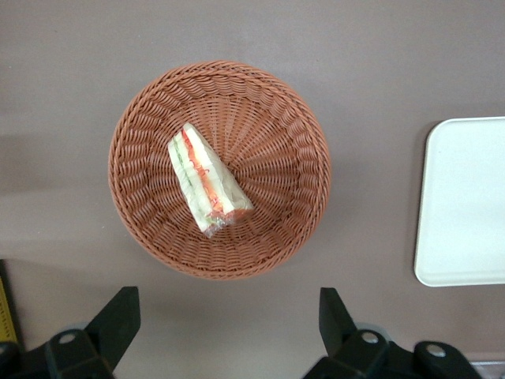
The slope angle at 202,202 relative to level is 46°.
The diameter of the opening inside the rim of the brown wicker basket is 0.272 m.
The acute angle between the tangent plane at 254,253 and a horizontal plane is 60°.
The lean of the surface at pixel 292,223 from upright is 27°.
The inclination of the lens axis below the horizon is 76°.
